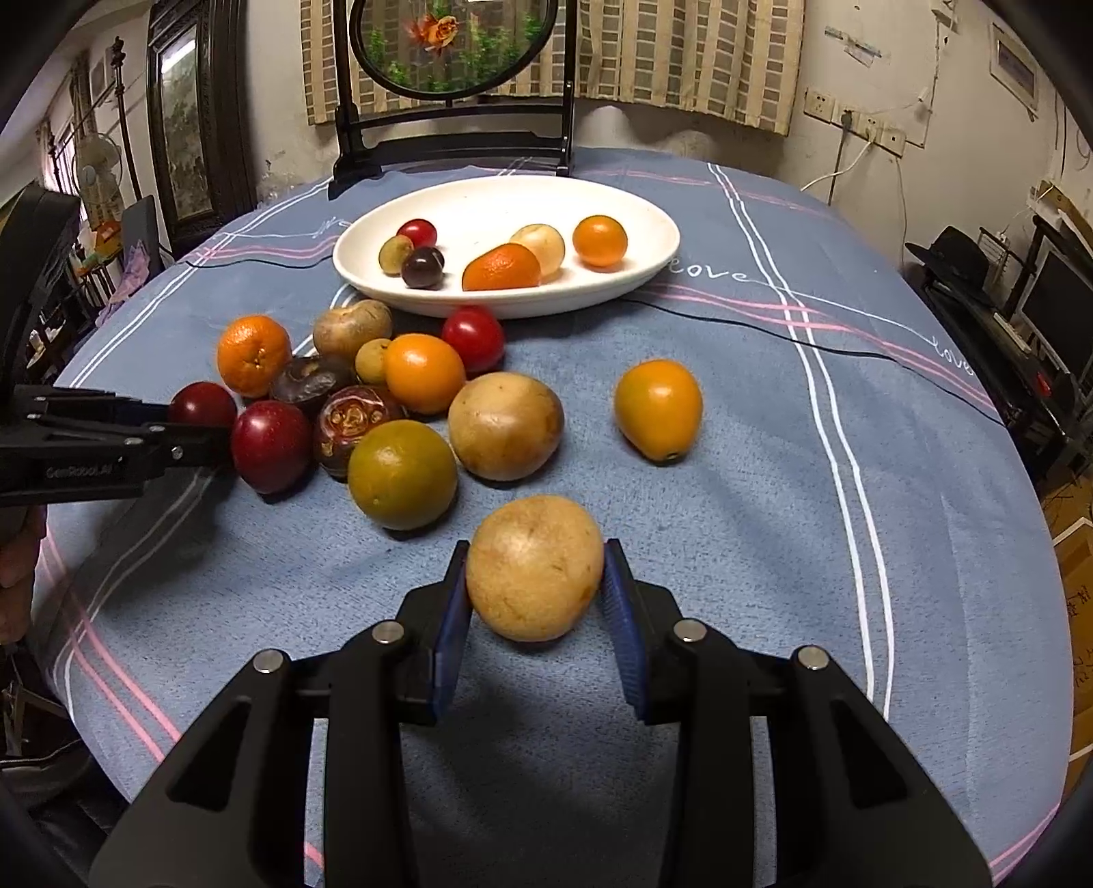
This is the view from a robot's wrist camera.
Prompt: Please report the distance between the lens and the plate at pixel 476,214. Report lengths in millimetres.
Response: about 348 millimetres

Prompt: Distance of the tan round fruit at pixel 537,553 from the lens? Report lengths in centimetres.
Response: about 9.8 centimetres

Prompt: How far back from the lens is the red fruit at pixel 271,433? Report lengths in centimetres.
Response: about 14.1 centimetres

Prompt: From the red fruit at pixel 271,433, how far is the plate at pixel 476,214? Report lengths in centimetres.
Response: about 30.0 centimetres

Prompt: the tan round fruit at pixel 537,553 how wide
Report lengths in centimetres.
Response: about 3.5 centimetres

